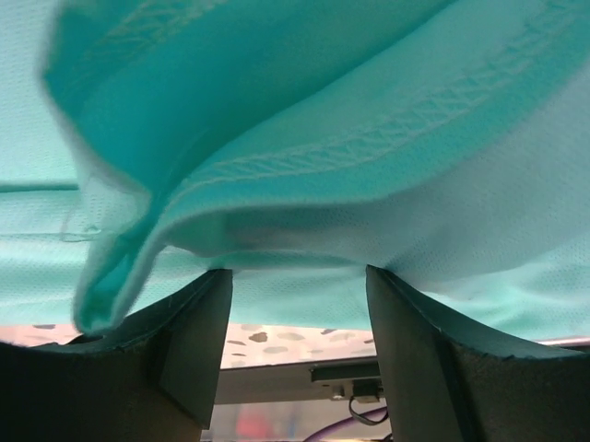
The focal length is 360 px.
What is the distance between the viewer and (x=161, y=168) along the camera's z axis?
10.3 centimetres

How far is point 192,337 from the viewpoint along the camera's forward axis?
9.3 centimetres

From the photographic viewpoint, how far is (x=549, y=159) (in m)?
0.098

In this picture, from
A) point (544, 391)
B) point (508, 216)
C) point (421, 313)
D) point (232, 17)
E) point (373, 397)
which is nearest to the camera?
point (544, 391)

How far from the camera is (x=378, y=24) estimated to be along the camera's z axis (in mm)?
72

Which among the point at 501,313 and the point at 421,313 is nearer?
the point at 421,313

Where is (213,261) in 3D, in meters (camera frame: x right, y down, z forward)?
(-0.034, 0.013, 0.137)

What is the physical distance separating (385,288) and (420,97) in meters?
0.059

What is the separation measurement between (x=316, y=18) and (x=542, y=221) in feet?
0.321

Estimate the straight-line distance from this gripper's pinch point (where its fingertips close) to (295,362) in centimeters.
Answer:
15.4

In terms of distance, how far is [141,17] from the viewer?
2.67 inches

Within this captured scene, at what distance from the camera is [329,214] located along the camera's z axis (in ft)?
0.391

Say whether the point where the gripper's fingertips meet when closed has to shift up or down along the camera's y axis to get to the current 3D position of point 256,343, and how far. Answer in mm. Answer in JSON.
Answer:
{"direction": "down", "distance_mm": 60}

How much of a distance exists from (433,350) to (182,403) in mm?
59

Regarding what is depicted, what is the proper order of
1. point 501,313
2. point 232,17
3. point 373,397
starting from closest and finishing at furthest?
point 232,17 < point 501,313 < point 373,397

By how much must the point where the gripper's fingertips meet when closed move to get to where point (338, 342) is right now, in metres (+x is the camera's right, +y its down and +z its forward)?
(0.025, 0.057, 0.085)

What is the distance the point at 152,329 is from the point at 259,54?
0.064 meters

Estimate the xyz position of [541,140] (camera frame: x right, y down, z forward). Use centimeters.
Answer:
(6.2, -2.2, 9.3)

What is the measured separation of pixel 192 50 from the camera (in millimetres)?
73

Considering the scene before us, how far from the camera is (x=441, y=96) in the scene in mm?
83

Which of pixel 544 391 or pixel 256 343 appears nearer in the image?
pixel 544 391

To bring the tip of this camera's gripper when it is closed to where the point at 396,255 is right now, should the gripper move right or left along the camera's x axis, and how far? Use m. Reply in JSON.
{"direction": "right", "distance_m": 0.036}

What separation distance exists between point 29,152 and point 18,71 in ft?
0.093

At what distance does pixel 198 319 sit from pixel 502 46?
0.317ft

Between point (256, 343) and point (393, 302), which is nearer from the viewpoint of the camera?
point (393, 302)

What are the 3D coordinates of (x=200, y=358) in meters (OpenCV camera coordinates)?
(-0.028, 0.037, 0.101)

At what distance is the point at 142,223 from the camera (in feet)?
0.389
